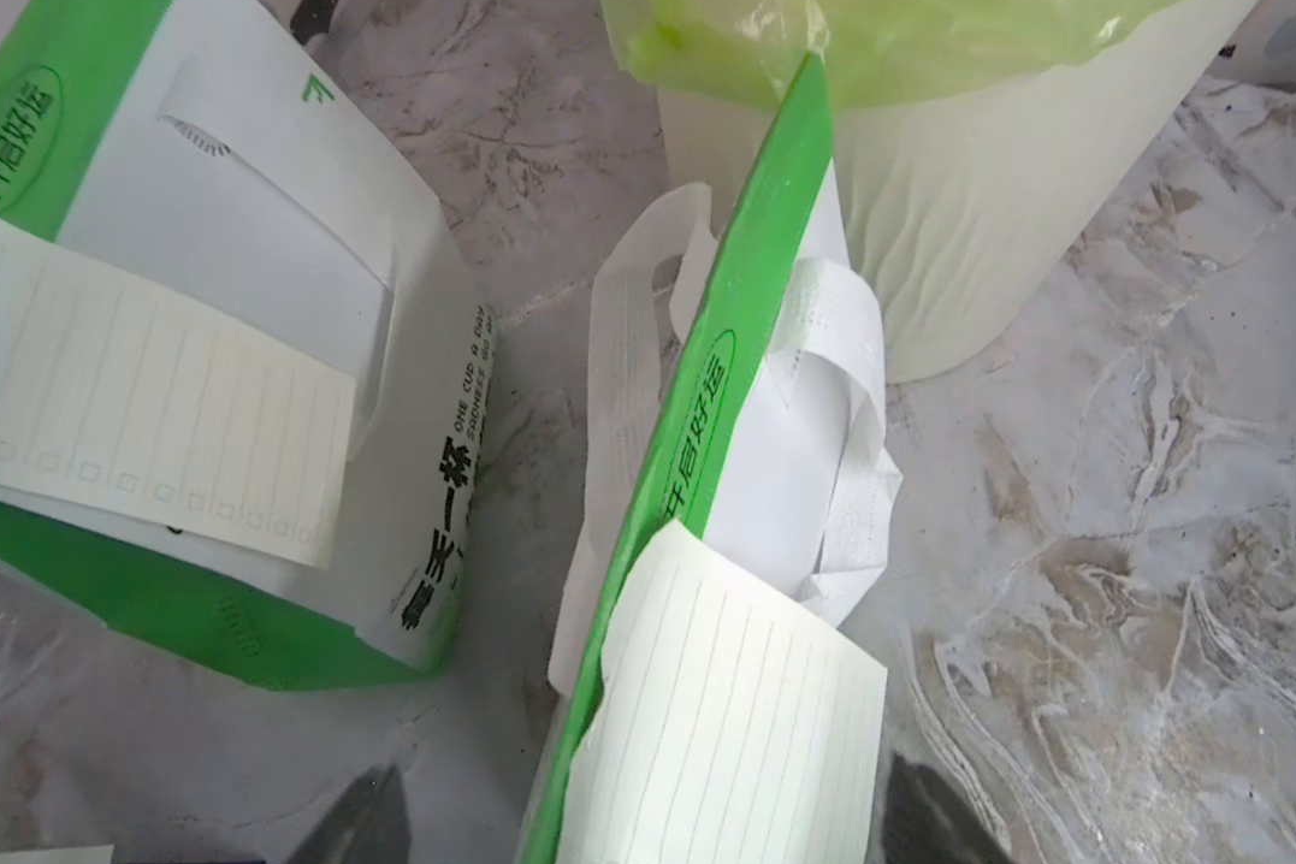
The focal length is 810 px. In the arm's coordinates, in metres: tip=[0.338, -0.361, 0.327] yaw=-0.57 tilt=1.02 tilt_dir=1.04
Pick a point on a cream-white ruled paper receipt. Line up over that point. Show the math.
Cream-white ruled paper receipt: at (716, 738)
Where the gripper would land: (677, 835)
Offset right in the picture ~ 0.008 m
Offset up in the picture ~ 0.017 m
Picture right, in the arm's axes = (cos(yaw), sin(yaw)) = (cos(-0.57), sin(-0.57)) = (0.842, -0.540)
Picture up, in the arm's axes = (-sin(yaw), cos(yaw)) = (0.540, 0.842)
Move = offset right * picture right + offset up * picture up = 0.008 * (0.842, -0.540) + 0.017 * (0.540, 0.842) = (0.016, 0.010) m
Target = tip + move = (0.338, -0.361) + (0.016, 0.010) = (0.354, -0.351) m
Distance to move = sqrt(0.016**2 + 0.010**2) = 0.019 m
Lined up before moving (within 0.02 m)? 0.019 < 0.02, so yes
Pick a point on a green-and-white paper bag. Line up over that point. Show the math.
Green-and-white paper bag: at (699, 398)
Where the gripper would land: (677, 835)
Offset right in the picture ~ 0.007 m
Offset up in the picture ~ 0.074 m
Picture right, in the arm's axes = (cos(yaw), sin(yaw)) = (cos(-0.57), sin(-0.57)) = (0.842, -0.540)
Picture up, in the arm's axes = (-sin(yaw), cos(yaw)) = (0.540, 0.842)
Move = offset right * picture right + offset up * picture up = 0.007 * (0.842, -0.540) + 0.074 * (0.540, 0.842) = (0.046, 0.059) m
Target = tip + move = (0.338, -0.361) + (0.046, 0.059) = (0.384, -0.302) m
Distance to move = sqrt(0.046**2 + 0.059**2) = 0.075 m
Lined up before moving (within 0.02 m)? 0.075 >= 0.02, so no
